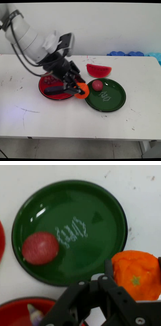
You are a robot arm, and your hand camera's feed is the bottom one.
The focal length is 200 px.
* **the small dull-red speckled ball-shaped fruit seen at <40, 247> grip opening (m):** 0.06
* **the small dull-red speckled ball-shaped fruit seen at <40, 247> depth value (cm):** 36
